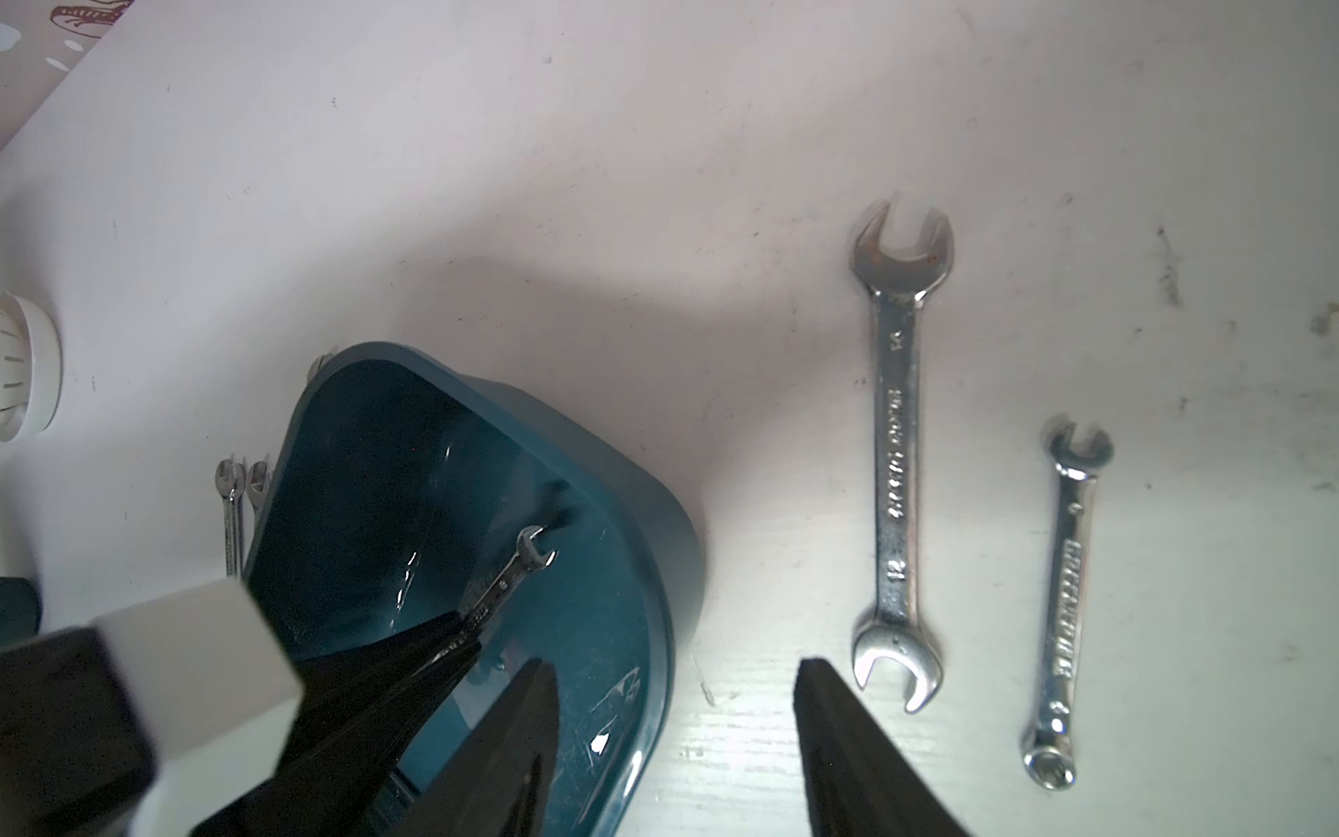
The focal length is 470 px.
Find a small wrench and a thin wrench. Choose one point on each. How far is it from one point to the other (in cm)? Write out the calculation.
Small wrench: at (1048, 748), depth ≈ 13.8 cm
Thin wrench: at (230, 475), depth ≈ 30.0 cm
Gap across the image ≈ 39.9 cm
Depth gap = 30.0 - 13.8 = 16.2 cm
Total distance = √(gap across the image² + depth gap²) = √(39.9² + 16.2²) = 43.1 cm
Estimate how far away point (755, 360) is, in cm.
17.4
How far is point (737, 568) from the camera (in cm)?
17.6
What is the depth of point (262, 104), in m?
0.290
